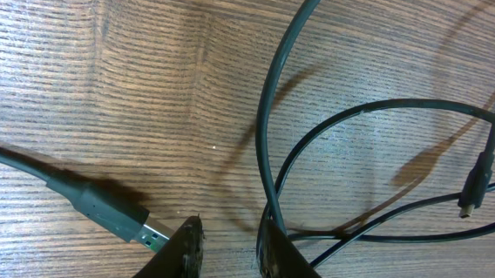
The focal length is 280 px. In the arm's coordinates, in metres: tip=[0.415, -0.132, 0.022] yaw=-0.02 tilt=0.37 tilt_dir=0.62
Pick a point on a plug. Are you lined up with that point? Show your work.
Plug: pixel (475, 186)
Where the gripper would land: (210, 190)
Error right in the image ≈ 0.156 m
Error up in the image ≈ -0.012 m
Image right, in the arm's axes = (cos(yaw), sin(yaw)) = (cos(-0.02), sin(-0.02)) = (1.000, -0.020)
Image up, in the arm's axes = (-sin(yaw), cos(yaw)) = (0.020, 1.000)
Move = error right · image right + error up · image up = 0.156 · (1.000, -0.020) + (-0.012) · (0.020, 1.000) = (0.156, -0.015) m
Target = tip + move = (0.415, -0.132) + (0.156, -0.015) = (0.571, -0.147) m
Length of the move = √(0.156² + (-0.015)²) = 0.157 m
Lined up (within 0.02 m)? 0.157 ≥ 0.02, so no
